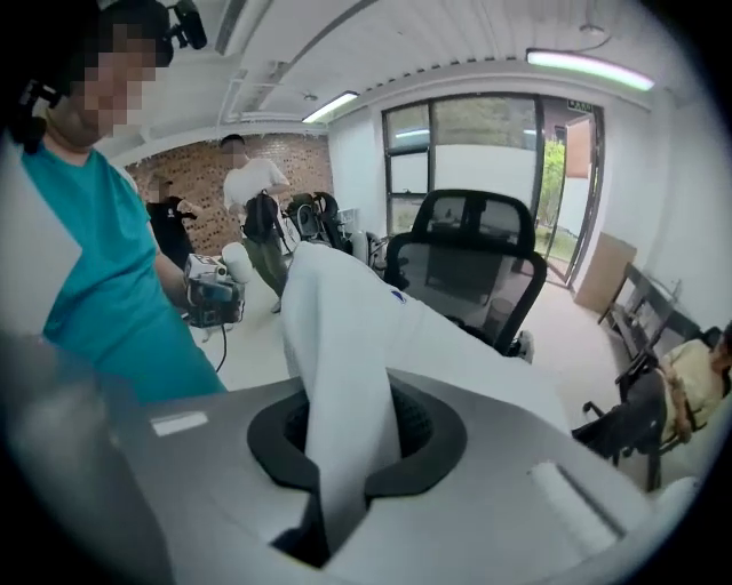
Prompt: Depth-wise, point column 247, row 333 or point column 244, row 367: which comes first?
Response: Point column 244, row 367

Prompt: Depth-wise, point column 252, row 367 or point column 352, row 208: which comes first?
Response: Point column 252, row 367

Prompt: Depth-wise, point column 376, row 249 or point column 342, row 165: which comes first?
Response: Point column 376, row 249

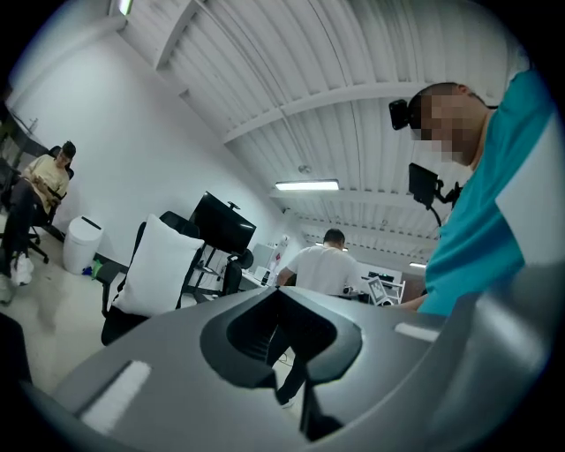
Prompt: Depth-wise, point column 229, row 157 or point column 366, row 131: which comes first?
Response: Point column 366, row 131

Prompt: Depth-wise, point column 287, row 230 or point column 394, row 177: which comes first?
Response: Point column 394, row 177

Prompt: Depth-wise, point column 332, row 192 or point column 284, row 128: which comes first?
Response: Point column 284, row 128

